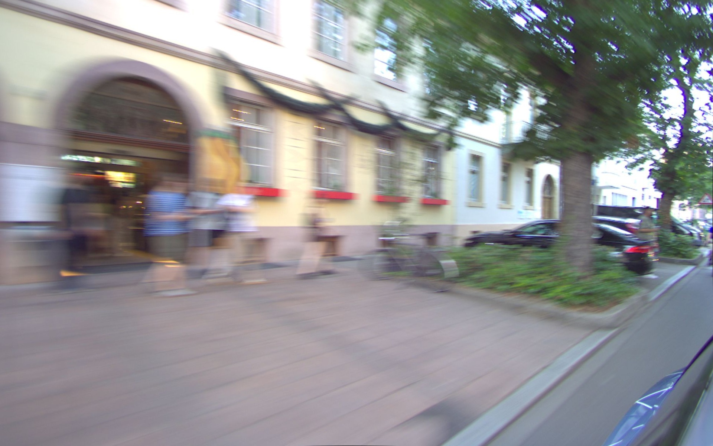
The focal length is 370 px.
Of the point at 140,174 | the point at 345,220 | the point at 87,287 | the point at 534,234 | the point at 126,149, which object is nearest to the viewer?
the point at 87,287

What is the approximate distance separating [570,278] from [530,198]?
15690 mm

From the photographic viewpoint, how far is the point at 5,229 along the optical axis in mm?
5718

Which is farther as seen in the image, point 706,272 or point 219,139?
point 706,272

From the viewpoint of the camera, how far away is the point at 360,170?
10.9 metres

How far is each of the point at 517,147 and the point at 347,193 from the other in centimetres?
463

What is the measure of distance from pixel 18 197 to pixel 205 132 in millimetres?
3235

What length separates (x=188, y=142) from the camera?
25.7 ft

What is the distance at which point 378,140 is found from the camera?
11.4 m

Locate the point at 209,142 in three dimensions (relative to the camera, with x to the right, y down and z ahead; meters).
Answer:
(-3.02, -1.56, 7.85)

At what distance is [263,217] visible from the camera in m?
8.77

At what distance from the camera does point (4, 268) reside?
5.72 m

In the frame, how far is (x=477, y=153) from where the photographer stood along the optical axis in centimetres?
1559

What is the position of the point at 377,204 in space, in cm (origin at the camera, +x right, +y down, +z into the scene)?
(82, -43, 1147)

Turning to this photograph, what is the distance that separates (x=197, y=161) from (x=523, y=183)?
1610cm

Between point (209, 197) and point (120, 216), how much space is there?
14.5 feet

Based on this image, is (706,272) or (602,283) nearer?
(602,283)

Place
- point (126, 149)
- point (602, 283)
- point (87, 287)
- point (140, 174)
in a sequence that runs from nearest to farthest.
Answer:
point (87, 287)
point (602, 283)
point (126, 149)
point (140, 174)

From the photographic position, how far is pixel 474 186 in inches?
622

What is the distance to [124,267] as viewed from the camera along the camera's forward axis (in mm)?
7531

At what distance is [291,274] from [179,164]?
389 cm

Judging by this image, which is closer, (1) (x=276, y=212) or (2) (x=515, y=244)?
(2) (x=515, y=244)

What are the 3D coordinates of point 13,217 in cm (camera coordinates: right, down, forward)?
(-532, -2, 580)
